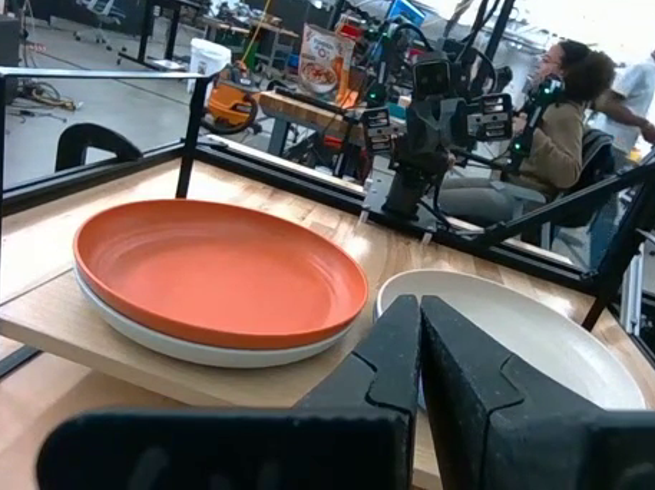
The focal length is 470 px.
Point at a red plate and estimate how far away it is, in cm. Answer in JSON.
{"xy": [214, 272], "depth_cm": 35.1}
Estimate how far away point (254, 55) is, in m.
4.055
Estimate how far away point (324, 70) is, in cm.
193.2
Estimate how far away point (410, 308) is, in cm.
9.5
